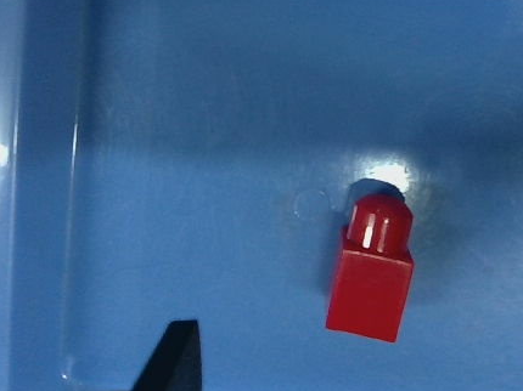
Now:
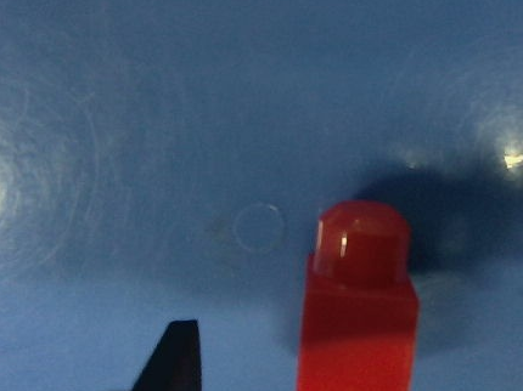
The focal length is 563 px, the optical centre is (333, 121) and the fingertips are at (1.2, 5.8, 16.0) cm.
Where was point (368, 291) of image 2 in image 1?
[382, 254]
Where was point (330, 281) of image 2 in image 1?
[357, 245]
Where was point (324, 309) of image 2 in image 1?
[351, 262]
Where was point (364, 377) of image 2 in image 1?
[374, 310]
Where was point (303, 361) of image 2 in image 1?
[334, 295]
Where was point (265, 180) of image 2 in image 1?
[319, 174]
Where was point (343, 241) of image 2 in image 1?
[369, 219]
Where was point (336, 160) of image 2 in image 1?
[368, 166]
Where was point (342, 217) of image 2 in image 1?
[370, 204]
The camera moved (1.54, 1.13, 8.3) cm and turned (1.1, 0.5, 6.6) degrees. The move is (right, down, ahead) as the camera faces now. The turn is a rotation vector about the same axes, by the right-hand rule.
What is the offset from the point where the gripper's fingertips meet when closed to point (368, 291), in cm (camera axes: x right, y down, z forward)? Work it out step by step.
Same point in image 1: (382, 254)
Lens distortion: small
Without the rotation = (382, 254) rotated by (-1.1, -0.5, -6.6) degrees = (393, 259)
Parallax in y = 259 - 291 = -32 px
Pixels from centre = 259 - 121 = 138 px
Depth = (focal length * move down - pixels from centre * move ahead) / parallax = (563 * 1.13 - 138 * 8.3) / (-32) = (636.19 - 1145.4) / (-32) = -509.21 / (-32) = 15.9 cm
Right of the camera = (x - centre x) * depth / focal length = (368 - 333) * 15.9 / 563 = 1.0 cm
Down from the camera = (y - centre y) * depth / focal length = (291 - 121) * 15.9 / 563 = 4.8 cm
Offset = (right, down, depth) - fingertips = (1.0, 4.8, 15.9) - (1.2, 5.8, 16.0) = (-0.2, -1.0, -0.1) cm
If I closed now, would that point be between the fingertips? yes
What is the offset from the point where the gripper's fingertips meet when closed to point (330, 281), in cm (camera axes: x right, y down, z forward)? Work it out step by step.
Same point in image 1: (357, 245)
Lens distortion: small
Without the rotation = (357, 245) rotated by (-1.1, -0.5, -6.6) degrees = (367, 253)
Parallax in x = 367 - 330 = 37 px
Pixels from centre = 367 - 333 = 34 px
Depth = (focal length * move right - pixels from centre * move ahead) / parallax = (563 * 1.54 - 34 * 8.3) / 37 = (867.02 - 282.2) / 37 = 584.82 / 37 = 15.8 cm
Right of the camera = (x - centre x) * depth / focal length = (330 - 333) * 15.8 / 563 = -0.1 cm
Down from the camera = (y - centre y) * depth / focal length = (281 - 121) * 15.8 / 563 = 4.5 cm
Offset = (right, down, depth) - fingertips = (-0.1, 4.5, 15.8) - (1.2, 5.8, 16.0) = (-1.3, -1.3, -0.2) cm
If I closed now, would that point be between the fingertips? maybe
